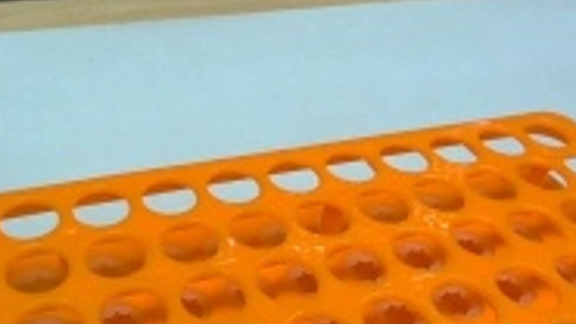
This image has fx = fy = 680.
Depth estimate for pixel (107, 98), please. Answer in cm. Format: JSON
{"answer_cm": 35.8}

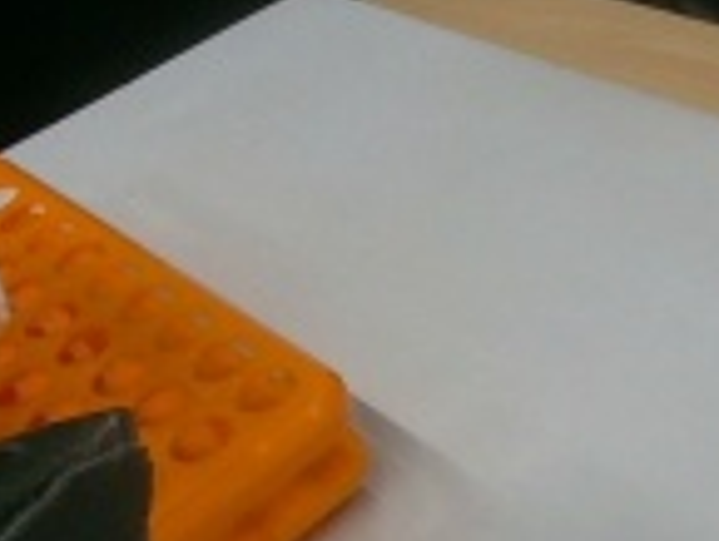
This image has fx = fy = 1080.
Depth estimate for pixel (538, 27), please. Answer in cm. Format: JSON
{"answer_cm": 59.4}

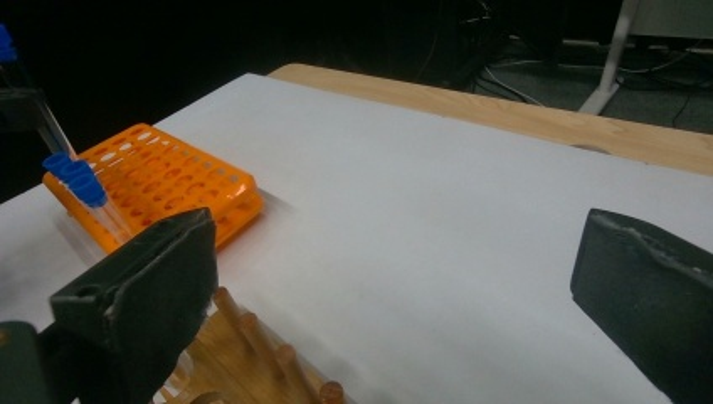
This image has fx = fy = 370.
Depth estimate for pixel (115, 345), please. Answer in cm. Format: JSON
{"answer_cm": 5.6}

